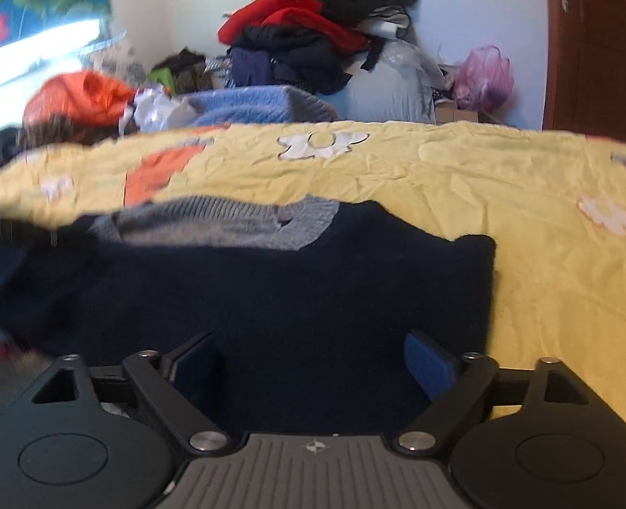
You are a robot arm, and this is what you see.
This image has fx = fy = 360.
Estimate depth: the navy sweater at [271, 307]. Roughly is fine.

Depth: 17 cm.

